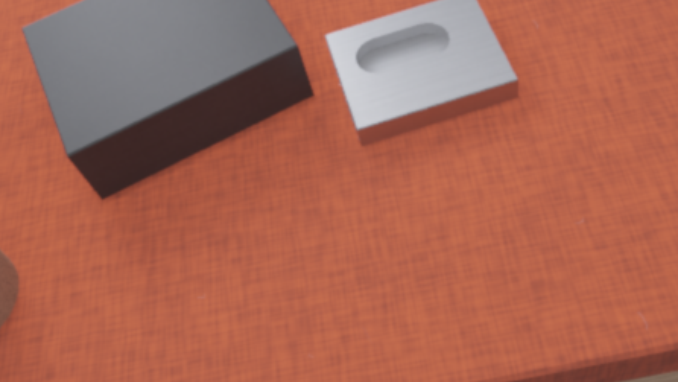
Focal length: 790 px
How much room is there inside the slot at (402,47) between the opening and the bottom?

7 mm

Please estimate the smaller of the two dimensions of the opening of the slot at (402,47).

24 mm

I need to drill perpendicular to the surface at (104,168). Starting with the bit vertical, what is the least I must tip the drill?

90 deg

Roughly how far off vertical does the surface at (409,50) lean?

90 deg

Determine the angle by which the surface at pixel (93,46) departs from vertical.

90 deg

